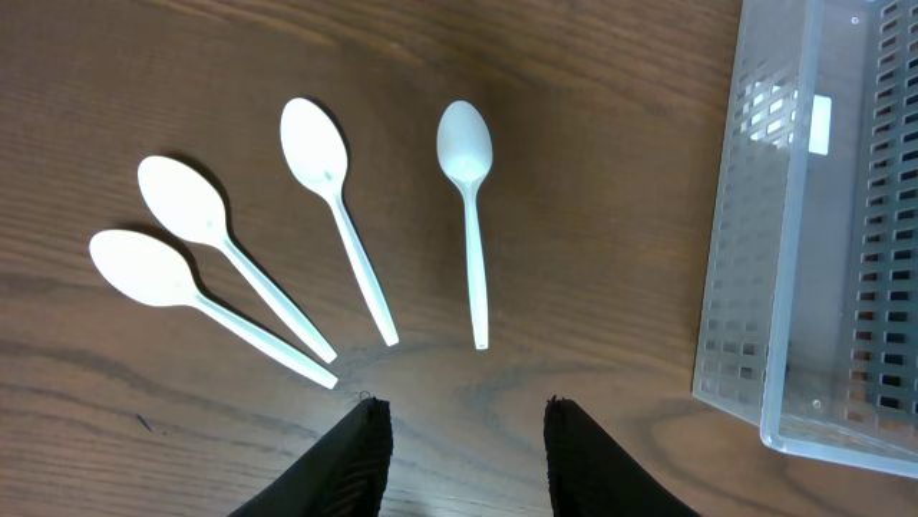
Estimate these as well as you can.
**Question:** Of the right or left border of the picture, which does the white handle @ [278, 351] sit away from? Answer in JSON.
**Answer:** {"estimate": "right"}

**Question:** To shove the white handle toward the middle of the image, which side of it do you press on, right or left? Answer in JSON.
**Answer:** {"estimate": "left"}

